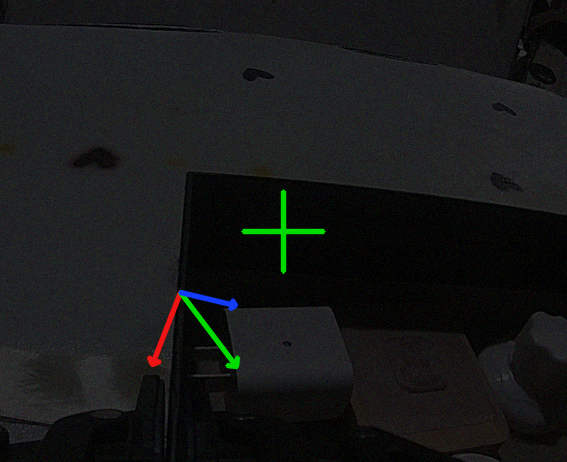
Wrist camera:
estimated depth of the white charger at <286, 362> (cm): 18.6
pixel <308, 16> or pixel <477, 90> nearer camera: pixel <477, 90>
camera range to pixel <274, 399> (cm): 18.2
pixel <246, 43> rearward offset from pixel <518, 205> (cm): 16.0
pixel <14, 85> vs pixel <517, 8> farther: pixel <517, 8>
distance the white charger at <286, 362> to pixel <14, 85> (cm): 33.7
